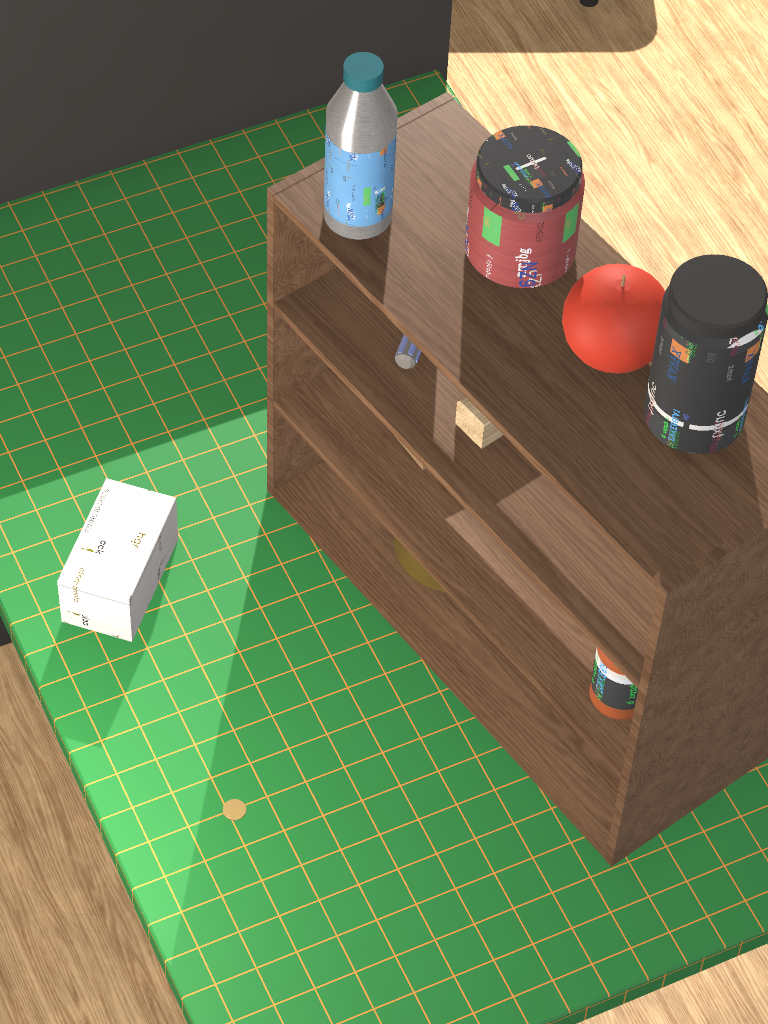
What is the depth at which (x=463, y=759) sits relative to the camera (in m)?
2.377

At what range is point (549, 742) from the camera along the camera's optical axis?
7.807 feet

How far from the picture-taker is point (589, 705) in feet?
7.373

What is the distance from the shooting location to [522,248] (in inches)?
83.32

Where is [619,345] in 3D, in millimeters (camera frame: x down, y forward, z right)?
(-124, 2060, 175)

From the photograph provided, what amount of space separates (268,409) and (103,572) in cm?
20.5

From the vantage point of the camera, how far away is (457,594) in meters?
2.308

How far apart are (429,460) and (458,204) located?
0.676 feet

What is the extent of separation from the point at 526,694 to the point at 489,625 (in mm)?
139

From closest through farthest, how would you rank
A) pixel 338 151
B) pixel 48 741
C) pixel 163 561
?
pixel 338 151
pixel 163 561
pixel 48 741

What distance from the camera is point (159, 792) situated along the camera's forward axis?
234.8 cm

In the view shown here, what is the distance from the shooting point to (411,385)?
2269 millimetres

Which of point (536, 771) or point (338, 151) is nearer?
point (338, 151)

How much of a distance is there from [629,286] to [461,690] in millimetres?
486

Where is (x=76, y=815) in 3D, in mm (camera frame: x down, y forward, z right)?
(350, 3195, -355)

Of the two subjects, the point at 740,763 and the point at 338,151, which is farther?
the point at 740,763

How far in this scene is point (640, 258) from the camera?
373.2cm
